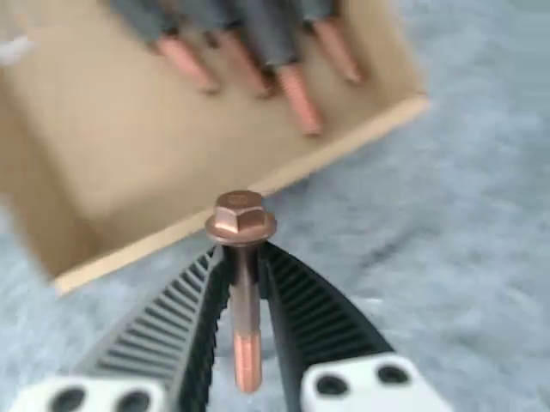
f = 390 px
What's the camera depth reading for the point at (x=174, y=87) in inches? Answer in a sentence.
In this image, the depth of the point at (x=174, y=87) is roughly 7.0 inches.
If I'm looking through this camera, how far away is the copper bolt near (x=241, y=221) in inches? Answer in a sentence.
The z-distance from the camera to the copper bolt near (x=241, y=221) is 4.3 inches.
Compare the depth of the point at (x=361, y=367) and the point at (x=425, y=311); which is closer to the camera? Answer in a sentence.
Of the point at (x=361, y=367) and the point at (x=425, y=311), the one in front from the camera's view is the point at (x=361, y=367).
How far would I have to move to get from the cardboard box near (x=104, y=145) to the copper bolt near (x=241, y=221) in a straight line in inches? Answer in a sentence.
A straight line from the cardboard box near (x=104, y=145) to the copper bolt near (x=241, y=221) would be 4.1 inches long.
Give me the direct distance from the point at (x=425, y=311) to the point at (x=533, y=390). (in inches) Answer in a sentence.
The 3D distance between the point at (x=425, y=311) and the point at (x=533, y=390) comes to 2.3 inches.
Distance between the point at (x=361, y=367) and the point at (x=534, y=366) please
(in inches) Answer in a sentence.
The segment joining the point at (x=361, y=367) and the point at (x=534, y=366) has a length of 5.6 inches.
